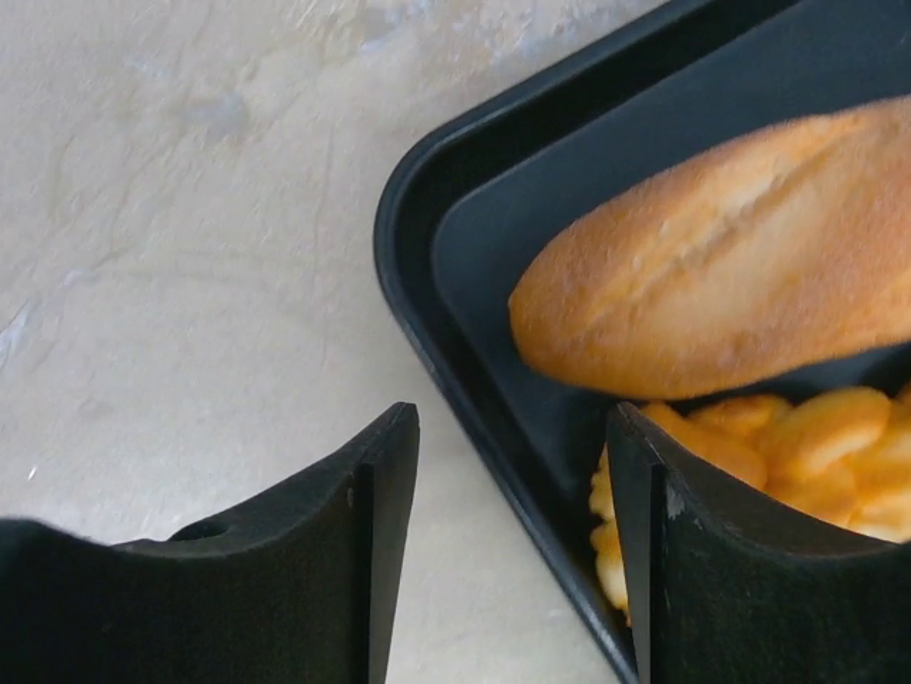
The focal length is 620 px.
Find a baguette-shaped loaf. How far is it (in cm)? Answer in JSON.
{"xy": [861, 224], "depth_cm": 15.4}
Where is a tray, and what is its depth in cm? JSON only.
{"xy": [719, 67], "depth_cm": 20.5}
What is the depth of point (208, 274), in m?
0.182
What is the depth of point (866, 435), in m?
0.186
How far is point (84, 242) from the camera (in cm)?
17.7
